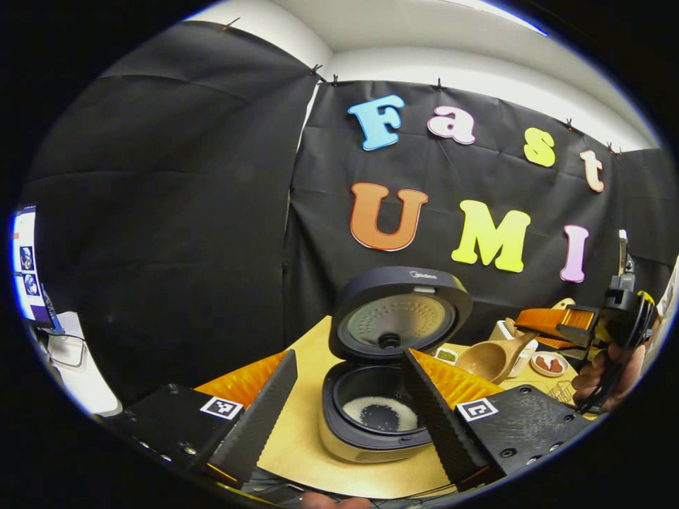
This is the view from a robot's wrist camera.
camera to the rice cooker @ (374, 417) distance pls
In cm, please.

about 32.9 cm

Find the distance between point (513, 205) and the camera. In cm, please.

about 71.9 cm

Compared with point (295, 273), is point (368, 364) farther from the camera?

no

Say the depth of point (325, 88). In cm, please.

about 90.3 cm

How far is point (288, 336) from where the picture was taken (cm)?

about 107.2 cm

